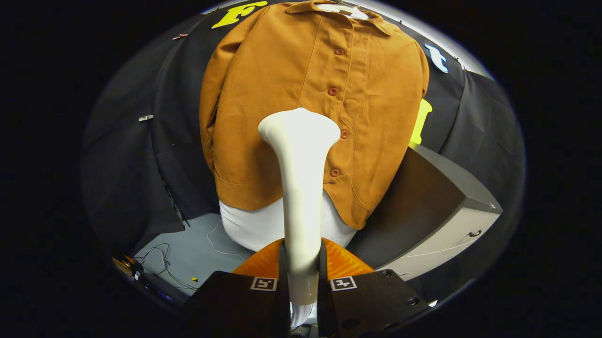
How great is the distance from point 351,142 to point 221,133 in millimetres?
213

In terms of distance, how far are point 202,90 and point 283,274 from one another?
1.064 ft

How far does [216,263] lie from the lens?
0.826 metres

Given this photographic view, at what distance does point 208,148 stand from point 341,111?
0.849ft

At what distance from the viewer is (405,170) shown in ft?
0.756

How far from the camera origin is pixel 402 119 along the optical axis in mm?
211

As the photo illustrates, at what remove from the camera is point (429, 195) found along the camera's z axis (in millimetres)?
160

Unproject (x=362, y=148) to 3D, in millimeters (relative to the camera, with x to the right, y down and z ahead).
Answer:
(98, -53, 242)

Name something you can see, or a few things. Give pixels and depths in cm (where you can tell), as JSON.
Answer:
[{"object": "white garment steamer", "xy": [301, 188], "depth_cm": 11.9}, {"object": "grey cabinet", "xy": [451, 211]}, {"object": "brown button-front shirt", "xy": [282, 93], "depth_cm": 20.5}]

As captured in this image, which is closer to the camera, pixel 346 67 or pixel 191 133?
pixel 346 67

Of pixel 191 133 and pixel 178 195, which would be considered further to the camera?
pixel 178 195

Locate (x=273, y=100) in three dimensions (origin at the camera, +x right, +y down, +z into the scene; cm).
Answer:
(-4.9, -13.3, 20.8)

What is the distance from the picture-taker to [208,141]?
0.250 metres

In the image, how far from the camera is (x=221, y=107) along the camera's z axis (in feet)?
0.646

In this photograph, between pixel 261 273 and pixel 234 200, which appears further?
pixel 234 200

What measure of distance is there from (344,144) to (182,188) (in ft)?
3.665

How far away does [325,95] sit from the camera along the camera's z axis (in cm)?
20.6

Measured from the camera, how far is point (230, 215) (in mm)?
305
